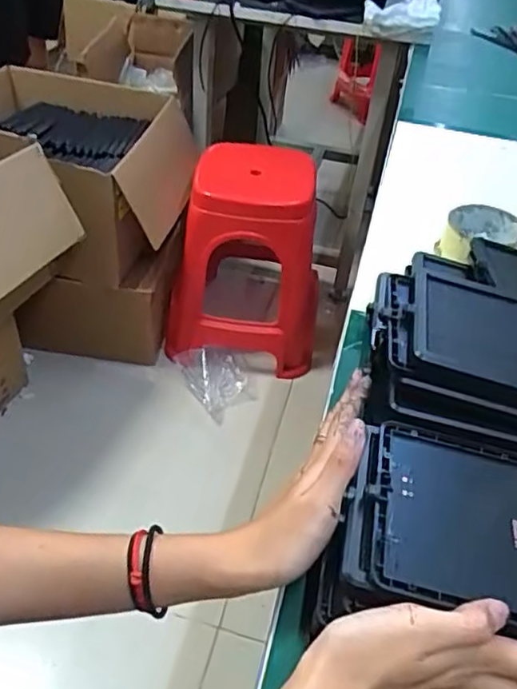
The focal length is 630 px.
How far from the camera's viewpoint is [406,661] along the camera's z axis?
12.25 inches

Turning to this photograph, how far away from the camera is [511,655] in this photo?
333 millimetres

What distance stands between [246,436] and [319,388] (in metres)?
0.224

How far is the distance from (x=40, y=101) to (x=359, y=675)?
5.317ft

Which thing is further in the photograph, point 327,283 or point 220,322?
point 327,283

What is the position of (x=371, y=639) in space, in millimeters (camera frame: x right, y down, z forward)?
(55, 144, 315)

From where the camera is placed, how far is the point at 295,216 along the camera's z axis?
53.92 inches

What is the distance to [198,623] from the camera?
114.1cm

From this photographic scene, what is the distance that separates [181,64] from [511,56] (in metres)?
0.813

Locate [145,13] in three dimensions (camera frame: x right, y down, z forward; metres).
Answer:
(-0.323, -0.946, 1.760)

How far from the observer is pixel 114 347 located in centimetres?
154.2

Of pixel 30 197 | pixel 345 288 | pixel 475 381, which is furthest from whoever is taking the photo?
pixel 345 288

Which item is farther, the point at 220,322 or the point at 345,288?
the point at 345,288

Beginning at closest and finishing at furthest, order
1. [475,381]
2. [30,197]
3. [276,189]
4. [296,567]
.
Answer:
[296,567] → [475,381] → [30,197] → [276,189]

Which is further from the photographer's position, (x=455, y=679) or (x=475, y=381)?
(x=475, y=381)

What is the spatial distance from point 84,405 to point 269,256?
0.680 m

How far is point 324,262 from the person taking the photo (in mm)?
1803

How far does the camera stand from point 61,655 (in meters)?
1.057

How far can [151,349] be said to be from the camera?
5.204ft

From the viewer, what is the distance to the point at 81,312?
1.480 meters

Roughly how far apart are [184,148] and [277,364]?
580 mm

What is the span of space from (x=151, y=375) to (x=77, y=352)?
0.197m

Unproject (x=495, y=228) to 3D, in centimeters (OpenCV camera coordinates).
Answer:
(26.5, -13.1, 70.9)
